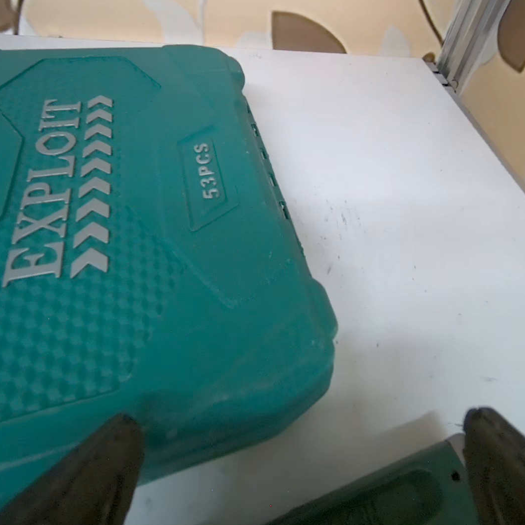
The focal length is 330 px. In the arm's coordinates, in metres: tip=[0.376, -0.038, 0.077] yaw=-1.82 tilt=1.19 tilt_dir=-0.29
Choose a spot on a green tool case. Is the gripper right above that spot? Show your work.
Green tool case: at (61, 272)
Going straight down, the gripper lands at: (289, 481)
Error right in the picture: about -0.093 m
Error up in the picture: about 0.051 m
Picture right, in the arm's axes = (cos(yaw), sin(yaw)) = (cos(-1.82), sin(-1.82)) = (-0.247, -0.969)
Picture up, in the arm's axes = (-sin(yaw), cos(yaw)) = (0.969, -0.247)
Move = error right * picture right + error up * picture up = -0.093 * (-0.247, -0.969) + 0.051 * (0.969, -0.247) = (0.072, 0.078) m
New position = tip + move = (0.376, -0.038) + (0.072, 0.078) = (0.448, 0.040) m
Distance to move = sqrt(0.072^2 + 0.078^2) = 0.106 m
Lined up (within 0.02 m)? 0.106 >= 0.02, so no
